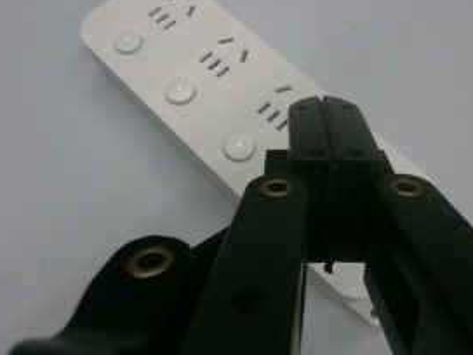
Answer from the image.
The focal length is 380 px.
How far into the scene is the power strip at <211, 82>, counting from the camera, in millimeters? The depth is 192 millimeters.
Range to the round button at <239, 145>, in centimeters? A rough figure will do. Close to 18 centimeters.
